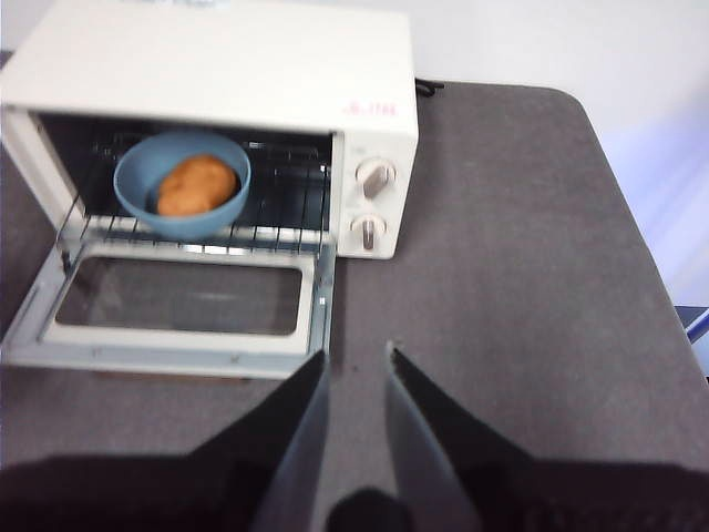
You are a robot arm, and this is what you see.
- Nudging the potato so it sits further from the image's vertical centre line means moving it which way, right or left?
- left
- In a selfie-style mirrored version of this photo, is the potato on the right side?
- yes
